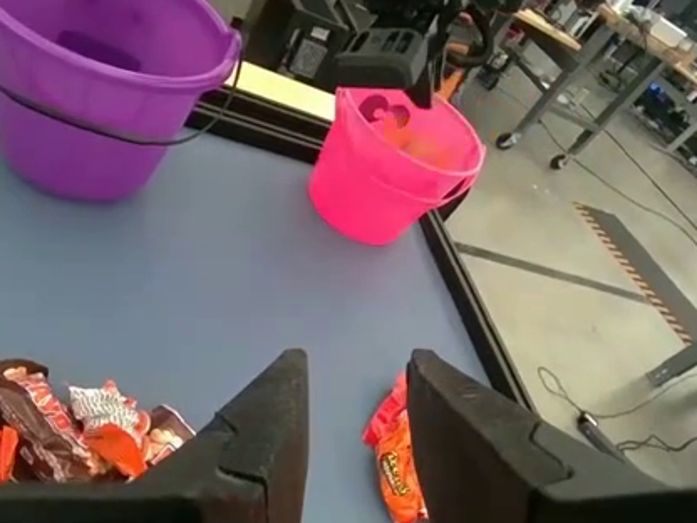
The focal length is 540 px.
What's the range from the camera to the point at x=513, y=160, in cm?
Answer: Its depth is about 367.4 cm.
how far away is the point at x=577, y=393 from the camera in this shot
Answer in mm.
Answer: Looks like 2134 mm.
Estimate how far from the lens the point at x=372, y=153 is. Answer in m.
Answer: I'd say 0.460 m.
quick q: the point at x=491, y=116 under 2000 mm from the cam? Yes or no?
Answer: no
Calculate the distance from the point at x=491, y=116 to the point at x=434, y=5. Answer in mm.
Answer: Approximately 3926 mm.
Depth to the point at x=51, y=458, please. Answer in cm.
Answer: That's 23.9 cm.
